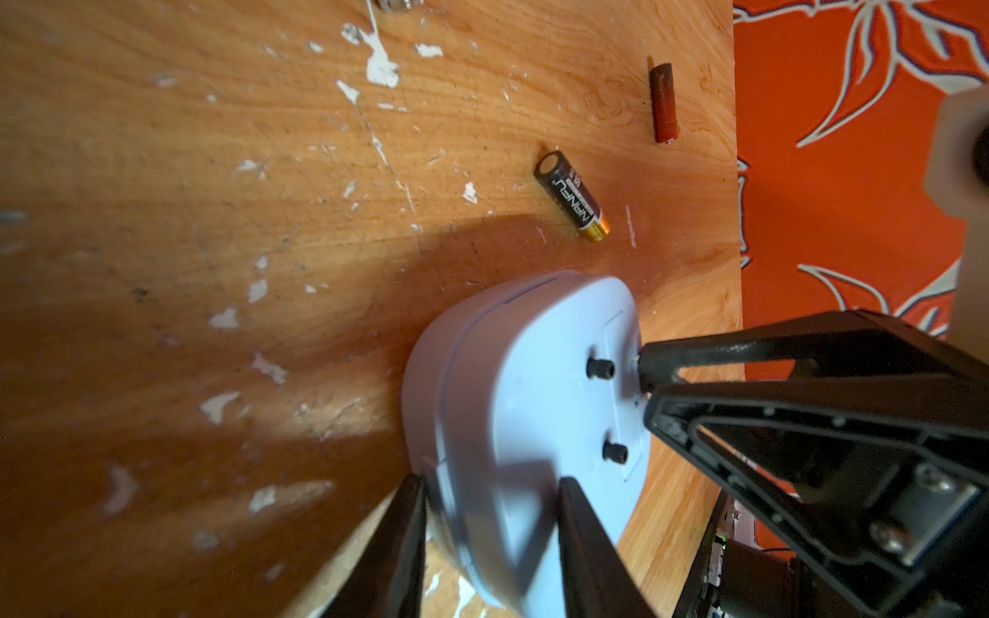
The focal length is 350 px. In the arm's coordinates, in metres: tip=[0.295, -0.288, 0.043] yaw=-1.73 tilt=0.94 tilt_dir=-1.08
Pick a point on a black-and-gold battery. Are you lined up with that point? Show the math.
Black-and-gold battery: at (572, 196)
Spot straight below the gripper: (500, 494)
Offset right in the picture: about 0.061 m
Offset up in the picture: about 0.095 m
Picture right, in the arm's axes = (cos(yaw), sin(yaw)) = (cos(-1.73), sin(-1.73)) = (-0.159, -0.987)
Picture up, in the arm's axes = (-sin(yaw), cos(yaw)) = (0.987, -0.159)
Move = offset right * picture right + offset up * picture up = 0.061 * (-0.159, -0.987) + 0.095 * (0.987, -0.159) = (0.084, -0.075) m
Goal = tip + move = (0.295, -0.288) + (0.084, -0.075) = (0.379, -0.363) m
Length of the move = sqrt(0.084^2 + (-0.075)^2) = 0.113 m
Lined up (within 0.02 m)? 0.113 >= 0.02, so no
